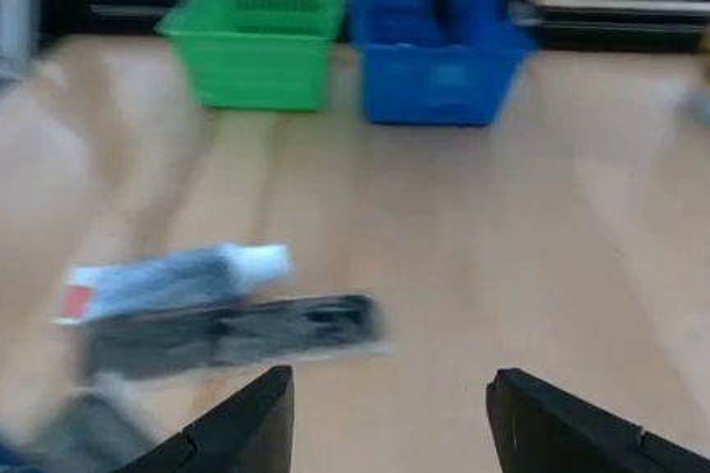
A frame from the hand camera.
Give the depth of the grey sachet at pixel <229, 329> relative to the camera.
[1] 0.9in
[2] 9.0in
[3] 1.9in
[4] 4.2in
[2]

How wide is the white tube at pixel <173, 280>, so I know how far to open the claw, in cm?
2.4cm.

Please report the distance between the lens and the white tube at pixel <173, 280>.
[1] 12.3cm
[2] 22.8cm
[2]

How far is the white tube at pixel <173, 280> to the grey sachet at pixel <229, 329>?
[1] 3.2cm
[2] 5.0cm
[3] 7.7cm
[1]

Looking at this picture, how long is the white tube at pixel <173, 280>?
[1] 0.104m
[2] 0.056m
[1]

